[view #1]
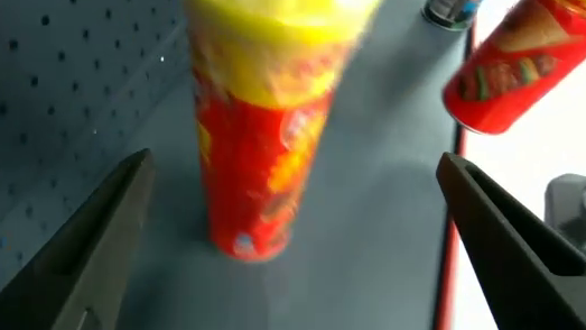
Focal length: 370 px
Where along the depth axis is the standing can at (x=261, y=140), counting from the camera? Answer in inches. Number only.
6.2

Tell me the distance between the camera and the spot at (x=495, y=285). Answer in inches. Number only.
3.9

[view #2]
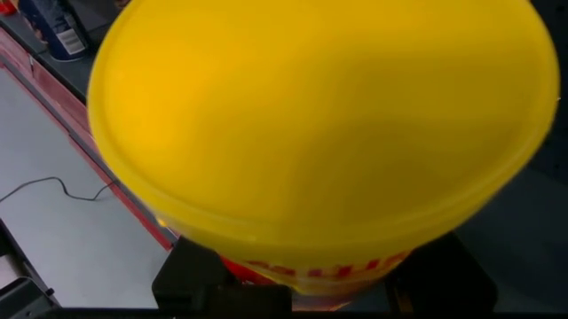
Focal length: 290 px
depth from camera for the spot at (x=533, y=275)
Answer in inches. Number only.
10.6

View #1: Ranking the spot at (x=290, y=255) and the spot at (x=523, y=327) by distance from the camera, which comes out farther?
spot at (x=290, y=255)

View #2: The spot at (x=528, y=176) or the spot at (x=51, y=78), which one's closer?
spot at (x=528, y=176)

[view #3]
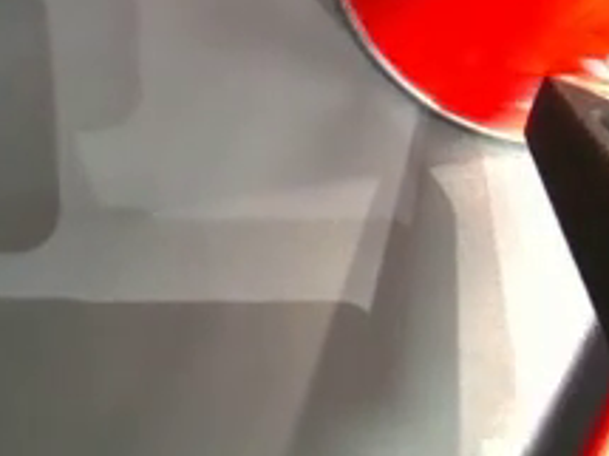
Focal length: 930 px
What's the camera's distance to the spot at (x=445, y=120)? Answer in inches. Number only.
6.0

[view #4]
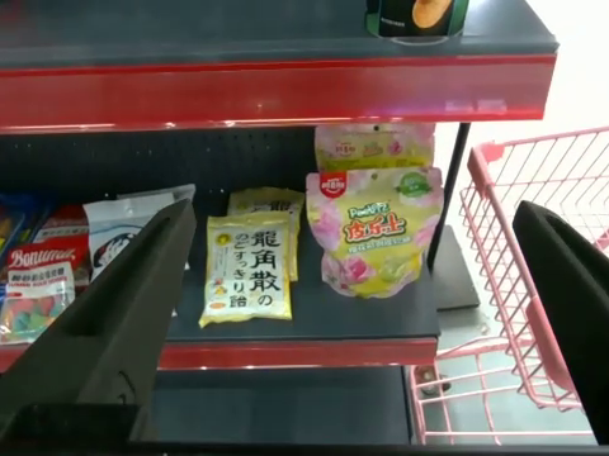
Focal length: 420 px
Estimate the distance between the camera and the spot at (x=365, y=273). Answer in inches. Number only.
22.6

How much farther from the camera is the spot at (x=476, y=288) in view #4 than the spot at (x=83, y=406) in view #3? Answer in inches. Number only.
44.4

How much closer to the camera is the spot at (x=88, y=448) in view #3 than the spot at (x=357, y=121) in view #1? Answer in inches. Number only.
9.4

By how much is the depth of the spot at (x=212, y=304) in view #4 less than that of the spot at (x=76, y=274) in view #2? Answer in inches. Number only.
22.3

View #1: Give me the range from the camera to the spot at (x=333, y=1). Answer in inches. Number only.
4.4

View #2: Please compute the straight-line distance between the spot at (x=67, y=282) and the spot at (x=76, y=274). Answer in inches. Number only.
1.7

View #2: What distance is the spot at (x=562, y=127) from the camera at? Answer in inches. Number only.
11.9

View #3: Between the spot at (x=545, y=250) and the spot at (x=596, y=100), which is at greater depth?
spot at (x=545, y=250)

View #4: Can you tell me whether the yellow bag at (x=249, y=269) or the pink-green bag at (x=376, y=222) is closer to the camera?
pink-green bag

